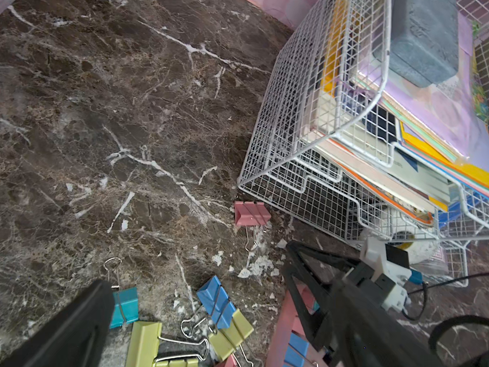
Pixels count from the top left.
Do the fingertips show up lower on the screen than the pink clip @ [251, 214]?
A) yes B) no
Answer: A
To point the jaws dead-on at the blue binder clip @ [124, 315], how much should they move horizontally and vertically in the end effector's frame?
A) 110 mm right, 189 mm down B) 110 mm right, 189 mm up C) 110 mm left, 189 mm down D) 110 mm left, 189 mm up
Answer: C
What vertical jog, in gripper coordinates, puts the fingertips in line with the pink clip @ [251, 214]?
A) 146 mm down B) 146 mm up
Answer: A
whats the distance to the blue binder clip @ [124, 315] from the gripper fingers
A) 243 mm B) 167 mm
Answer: A
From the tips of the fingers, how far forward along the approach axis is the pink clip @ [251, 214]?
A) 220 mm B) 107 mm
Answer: A
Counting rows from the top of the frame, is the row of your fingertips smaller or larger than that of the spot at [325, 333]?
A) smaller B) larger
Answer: A
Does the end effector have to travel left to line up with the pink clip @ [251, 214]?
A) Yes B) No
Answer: B
